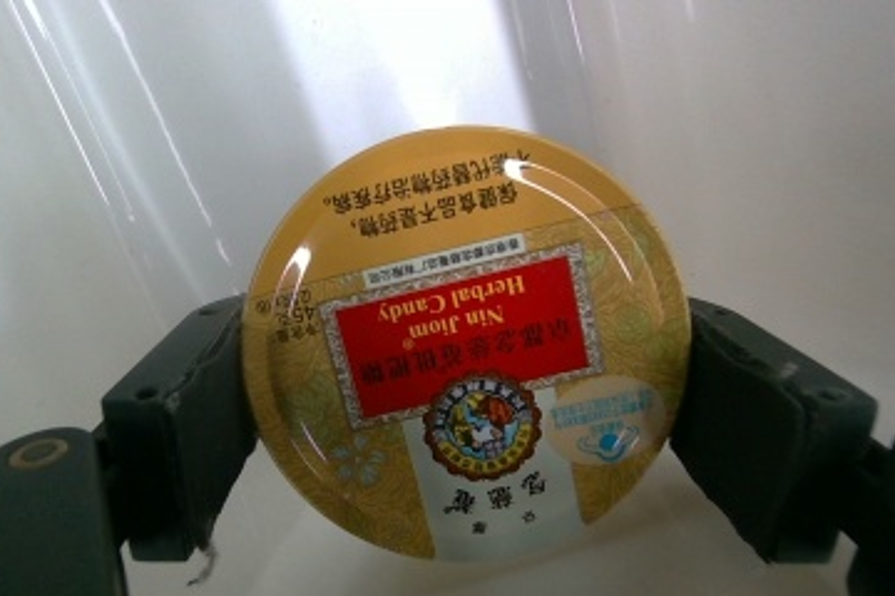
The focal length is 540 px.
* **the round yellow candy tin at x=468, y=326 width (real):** 2.5 inches
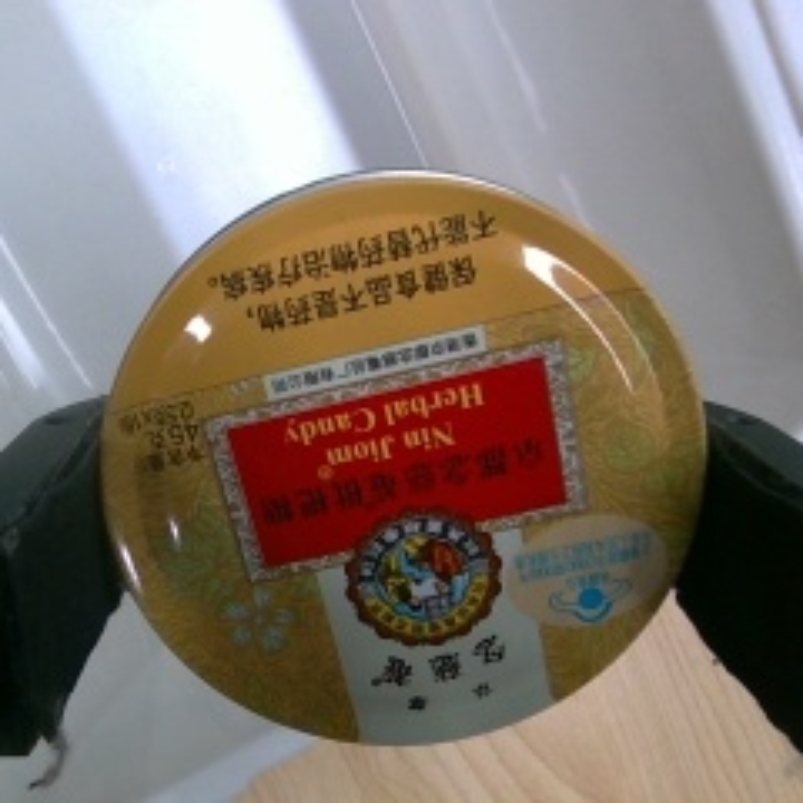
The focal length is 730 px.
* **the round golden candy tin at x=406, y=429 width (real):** 2.5 inches
